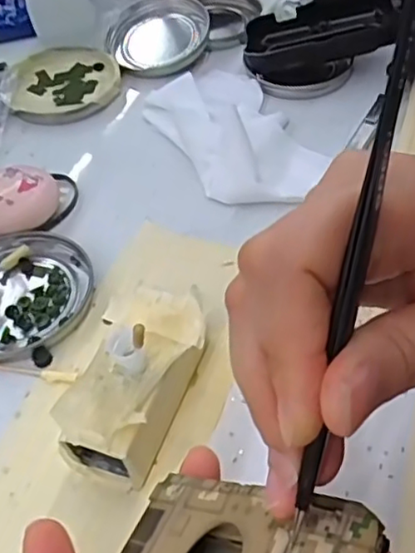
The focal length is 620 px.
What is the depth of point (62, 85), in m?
0.436
